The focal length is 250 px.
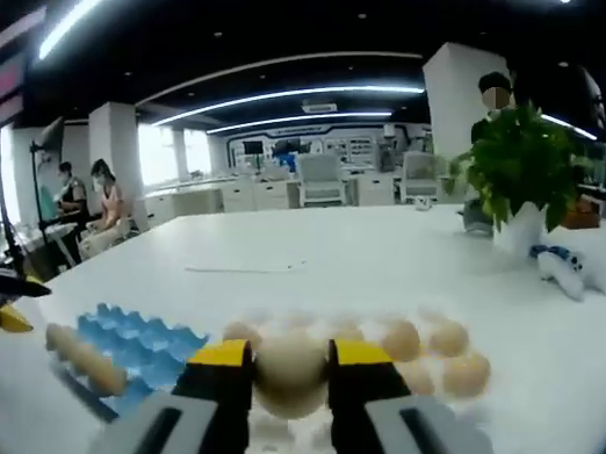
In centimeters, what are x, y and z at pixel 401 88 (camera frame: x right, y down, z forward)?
(209.9, -289.7, 424.3)

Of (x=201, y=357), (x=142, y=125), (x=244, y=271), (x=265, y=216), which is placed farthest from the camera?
(x=142, y=125)

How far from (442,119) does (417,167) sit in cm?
118.7

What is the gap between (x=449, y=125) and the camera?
8.604 ft

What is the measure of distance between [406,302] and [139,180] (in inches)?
190.35

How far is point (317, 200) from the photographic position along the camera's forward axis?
8.514 feet

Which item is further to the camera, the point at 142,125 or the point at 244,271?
the point at 142,125

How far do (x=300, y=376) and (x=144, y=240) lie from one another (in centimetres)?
88.1

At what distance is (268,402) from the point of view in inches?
3.50

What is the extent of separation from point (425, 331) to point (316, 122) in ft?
19.824

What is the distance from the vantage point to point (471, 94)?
7.032 ft

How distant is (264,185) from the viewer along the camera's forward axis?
2654 mm

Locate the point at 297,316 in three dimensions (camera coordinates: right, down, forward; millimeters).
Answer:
(-6, 108, 281)

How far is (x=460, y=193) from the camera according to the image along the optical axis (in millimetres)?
2418

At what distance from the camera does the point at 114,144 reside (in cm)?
304.3

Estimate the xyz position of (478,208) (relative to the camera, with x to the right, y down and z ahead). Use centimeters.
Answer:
(49.8, -5.2, 55.8)

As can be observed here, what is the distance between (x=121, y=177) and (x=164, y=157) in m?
2.138

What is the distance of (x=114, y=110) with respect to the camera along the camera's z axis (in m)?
2.919

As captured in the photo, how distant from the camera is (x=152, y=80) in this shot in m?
2.945

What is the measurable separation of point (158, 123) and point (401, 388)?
6337 mm

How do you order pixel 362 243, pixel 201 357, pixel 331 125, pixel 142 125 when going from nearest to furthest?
pixel 201 357, pixel 362 243, pixel 142 125, pixel 331 125

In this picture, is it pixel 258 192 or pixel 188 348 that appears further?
pixel 258 192

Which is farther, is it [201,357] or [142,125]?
[142,125]
